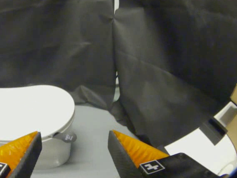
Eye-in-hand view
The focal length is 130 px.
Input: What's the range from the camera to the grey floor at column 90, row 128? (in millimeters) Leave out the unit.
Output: 912
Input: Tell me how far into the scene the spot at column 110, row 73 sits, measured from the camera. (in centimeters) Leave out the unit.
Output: 108
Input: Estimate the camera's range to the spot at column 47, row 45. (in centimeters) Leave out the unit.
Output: 86
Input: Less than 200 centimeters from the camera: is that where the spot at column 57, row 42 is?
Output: Yep.
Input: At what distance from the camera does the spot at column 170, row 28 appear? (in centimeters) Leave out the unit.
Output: 51
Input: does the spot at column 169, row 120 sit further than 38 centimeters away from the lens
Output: Yep.
